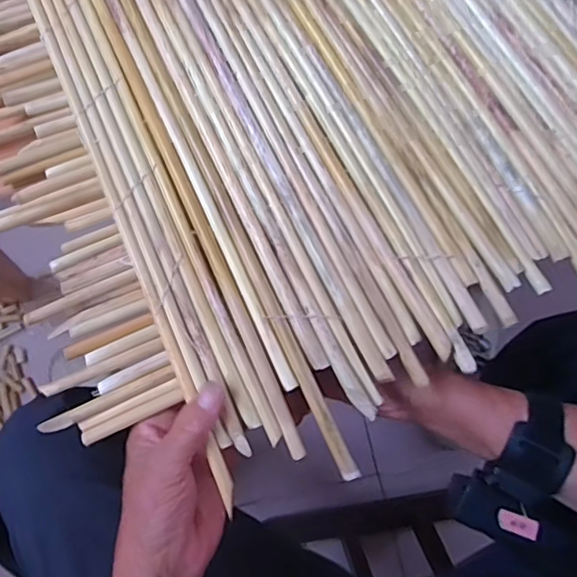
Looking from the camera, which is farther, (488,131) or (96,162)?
(488,131)

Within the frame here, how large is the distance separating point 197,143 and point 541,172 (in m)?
0.250

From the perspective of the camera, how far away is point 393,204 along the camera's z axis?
38.8cm

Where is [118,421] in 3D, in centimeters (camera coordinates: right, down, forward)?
(-10.9, 8.1, 34.5)

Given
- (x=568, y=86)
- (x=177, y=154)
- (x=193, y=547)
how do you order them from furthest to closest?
(x=568, y=86) > (x=177, y=154) > (x=193, y=547)

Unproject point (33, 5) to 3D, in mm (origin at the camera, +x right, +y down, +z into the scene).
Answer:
(-201, -222, 373)

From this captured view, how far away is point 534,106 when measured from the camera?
1.360 feet

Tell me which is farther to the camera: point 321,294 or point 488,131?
point 488,131

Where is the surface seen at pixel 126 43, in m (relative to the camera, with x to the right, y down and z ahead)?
(-0.127, -0.191, 0.382)

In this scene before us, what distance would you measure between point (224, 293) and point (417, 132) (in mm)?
189

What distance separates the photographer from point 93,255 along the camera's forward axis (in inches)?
14.25

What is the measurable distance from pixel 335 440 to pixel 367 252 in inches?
4.85

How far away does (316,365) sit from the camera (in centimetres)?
35.8

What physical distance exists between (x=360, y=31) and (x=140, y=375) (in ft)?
1.008

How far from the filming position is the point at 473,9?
0.426 m

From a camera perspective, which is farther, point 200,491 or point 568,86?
point 568,86

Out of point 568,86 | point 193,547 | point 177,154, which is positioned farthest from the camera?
point 568,86

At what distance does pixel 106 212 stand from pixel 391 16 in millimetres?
275

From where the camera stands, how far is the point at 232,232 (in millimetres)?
367

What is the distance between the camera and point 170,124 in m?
0.376

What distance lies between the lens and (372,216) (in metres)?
0.384

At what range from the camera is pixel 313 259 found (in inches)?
14.58
